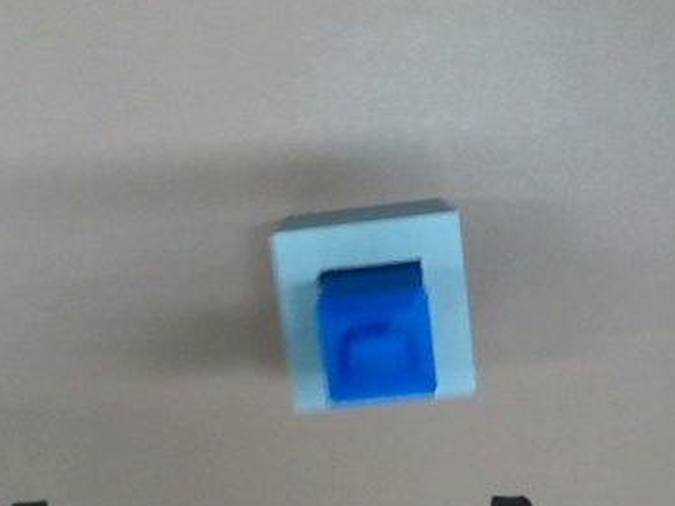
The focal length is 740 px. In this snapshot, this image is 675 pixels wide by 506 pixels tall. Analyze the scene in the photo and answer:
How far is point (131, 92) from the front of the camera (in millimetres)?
427

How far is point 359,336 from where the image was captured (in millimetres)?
307

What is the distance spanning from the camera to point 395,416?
45.0 cm

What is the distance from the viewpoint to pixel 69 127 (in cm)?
43.1

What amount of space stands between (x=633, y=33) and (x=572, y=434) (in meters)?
0.236

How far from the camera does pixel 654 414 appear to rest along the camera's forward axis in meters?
0.445

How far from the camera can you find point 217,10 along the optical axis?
0.418 metres

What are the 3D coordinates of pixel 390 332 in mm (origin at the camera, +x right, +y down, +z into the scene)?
(22, 33, 307)

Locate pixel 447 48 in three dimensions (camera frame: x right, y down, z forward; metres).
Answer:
(0.062, -0.116, 0.418)

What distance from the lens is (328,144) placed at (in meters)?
0.428

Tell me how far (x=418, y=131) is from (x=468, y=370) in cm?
14.2

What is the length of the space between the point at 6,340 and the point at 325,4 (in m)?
0.279

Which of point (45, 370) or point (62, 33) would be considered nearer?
point (62, 33)

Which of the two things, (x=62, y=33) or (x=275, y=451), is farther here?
(x=275, y=451)

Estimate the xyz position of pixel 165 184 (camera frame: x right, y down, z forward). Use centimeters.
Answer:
(-10.1, -4.0, 43.4)

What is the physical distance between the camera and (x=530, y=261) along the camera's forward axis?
1.424 feet

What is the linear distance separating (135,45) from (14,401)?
23.2 cm

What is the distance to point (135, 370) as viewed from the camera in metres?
0.451

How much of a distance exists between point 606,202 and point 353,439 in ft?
0.675

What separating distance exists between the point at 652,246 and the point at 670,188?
3.4 centimetres
